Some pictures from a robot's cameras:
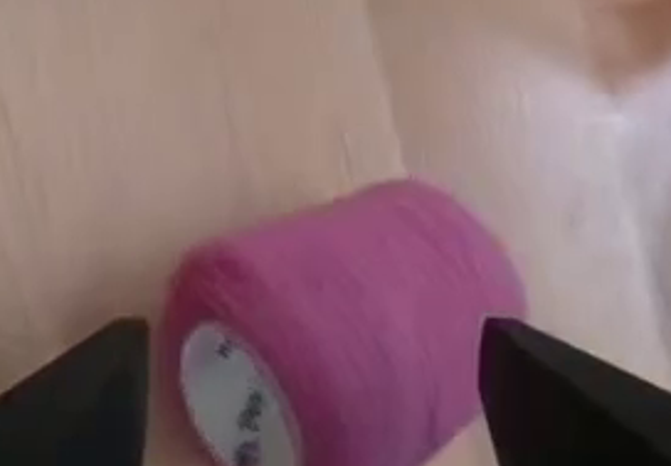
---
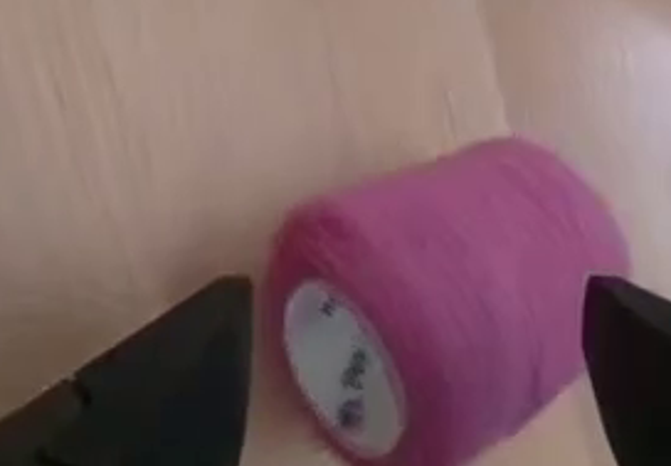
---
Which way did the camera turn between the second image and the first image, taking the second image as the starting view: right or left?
right
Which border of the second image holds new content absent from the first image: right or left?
left
